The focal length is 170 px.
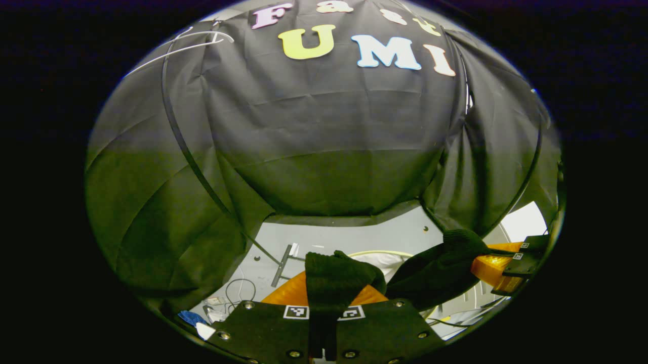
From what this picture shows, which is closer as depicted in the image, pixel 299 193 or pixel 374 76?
pixel 374 76

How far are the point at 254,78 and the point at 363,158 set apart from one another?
0.834 m

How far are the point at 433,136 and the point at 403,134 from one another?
23.0cm

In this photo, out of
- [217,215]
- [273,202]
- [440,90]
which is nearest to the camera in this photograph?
[440,90]

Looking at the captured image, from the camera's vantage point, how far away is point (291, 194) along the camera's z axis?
1.105m

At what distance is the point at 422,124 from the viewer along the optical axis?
0.771 metres

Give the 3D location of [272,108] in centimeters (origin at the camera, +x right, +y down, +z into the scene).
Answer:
(-27.6, -48.1, 77.1)

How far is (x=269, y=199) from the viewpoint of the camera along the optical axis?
1.147m

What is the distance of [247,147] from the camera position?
0.899m

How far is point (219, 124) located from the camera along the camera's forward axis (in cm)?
80.4

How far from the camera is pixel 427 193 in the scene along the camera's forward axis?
110.4 centimetres

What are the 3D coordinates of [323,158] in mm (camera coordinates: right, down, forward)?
(3, -174, 933)

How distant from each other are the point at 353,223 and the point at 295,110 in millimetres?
910

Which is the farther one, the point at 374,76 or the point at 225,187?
the point at 225,187

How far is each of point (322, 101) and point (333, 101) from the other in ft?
0.192

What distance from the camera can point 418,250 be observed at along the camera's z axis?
85.2 cm

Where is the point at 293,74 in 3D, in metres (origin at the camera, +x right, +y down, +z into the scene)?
(-0.153, -0.659, 0.646)

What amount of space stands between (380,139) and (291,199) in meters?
0.751

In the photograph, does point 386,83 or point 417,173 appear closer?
point 386,83

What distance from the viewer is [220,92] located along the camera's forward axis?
26.49 inches

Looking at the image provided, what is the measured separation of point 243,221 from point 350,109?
3.691ft

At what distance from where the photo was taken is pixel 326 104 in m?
0.755

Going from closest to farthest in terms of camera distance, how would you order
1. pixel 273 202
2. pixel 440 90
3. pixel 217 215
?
1. pixel 440 90
2. pixel 217 215
3. pixel 273 202
